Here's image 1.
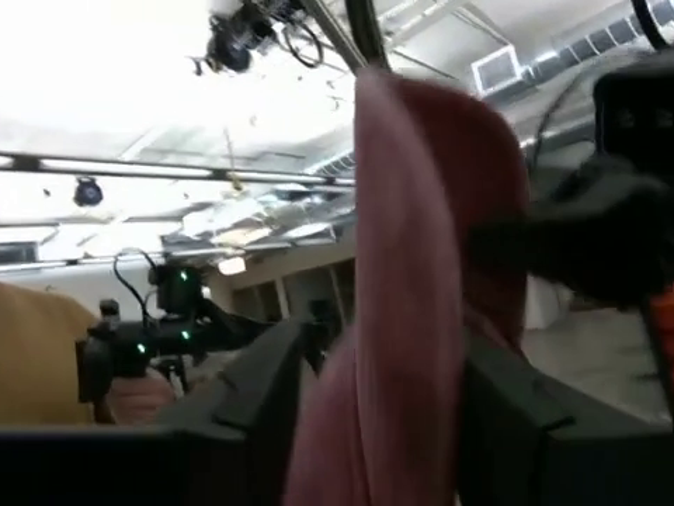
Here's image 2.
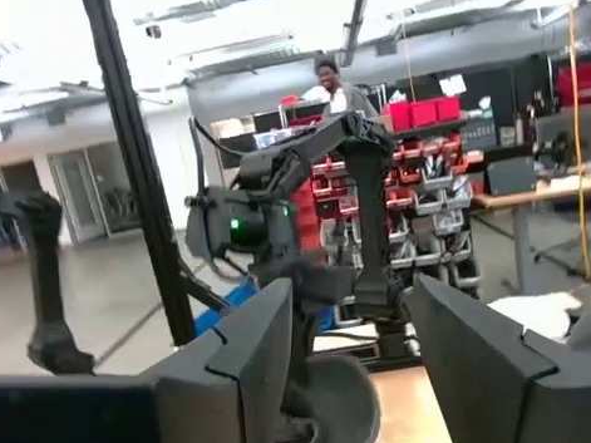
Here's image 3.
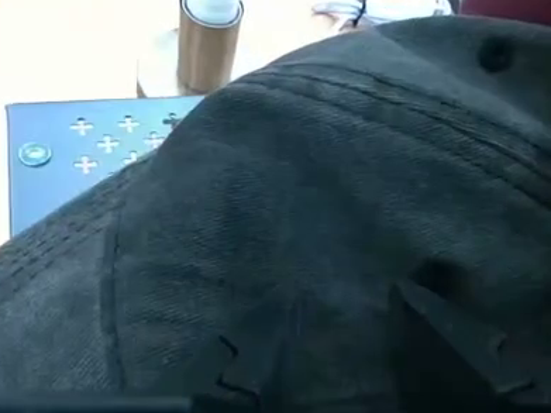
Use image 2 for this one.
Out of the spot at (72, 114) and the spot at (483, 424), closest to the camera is the spot at (483, 424).
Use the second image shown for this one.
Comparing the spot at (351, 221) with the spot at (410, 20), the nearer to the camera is the spot at (351, 221).
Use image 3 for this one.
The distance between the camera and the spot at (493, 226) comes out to 10 centimetres.
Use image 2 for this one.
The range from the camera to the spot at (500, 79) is 462 centimetres.
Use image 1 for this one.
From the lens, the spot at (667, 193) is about 19 centimetres away.
